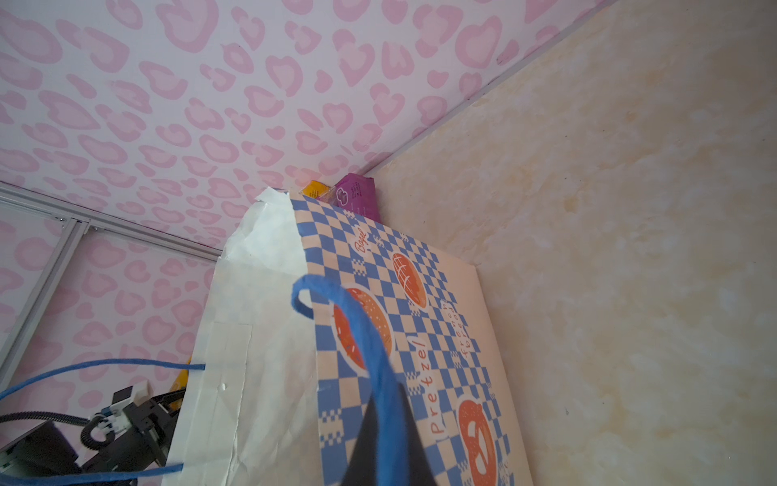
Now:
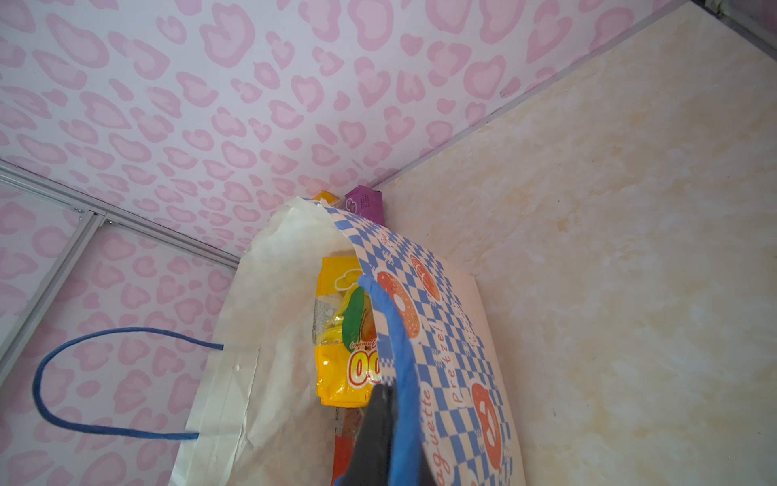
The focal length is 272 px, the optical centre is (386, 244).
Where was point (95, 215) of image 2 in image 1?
[78, 223]
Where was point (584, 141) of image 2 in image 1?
[593, 108]
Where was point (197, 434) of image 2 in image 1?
[181, 465]
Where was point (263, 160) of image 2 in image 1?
[246, 153]
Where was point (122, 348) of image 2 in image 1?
[121, 356]
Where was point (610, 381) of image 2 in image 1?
[627, 377]
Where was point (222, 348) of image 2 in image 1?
[204, 367]
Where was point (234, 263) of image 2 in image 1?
hidden
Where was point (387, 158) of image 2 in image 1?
[377, 141]
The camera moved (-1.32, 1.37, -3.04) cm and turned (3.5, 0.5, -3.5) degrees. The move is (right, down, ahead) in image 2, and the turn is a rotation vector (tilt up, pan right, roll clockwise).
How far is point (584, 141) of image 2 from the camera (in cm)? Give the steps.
Same point in image 1: (593, 108)
Lens distortion: small, but non-square pixels can throw off triangulation
Depth by eye ≈ 38.8 cm
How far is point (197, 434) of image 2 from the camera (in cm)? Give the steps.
Same point in image 1: (181, 465)
Lens distortion: small, but non-square pixels can throw off triangulation
Depth by eye ≈ 24.6 cm
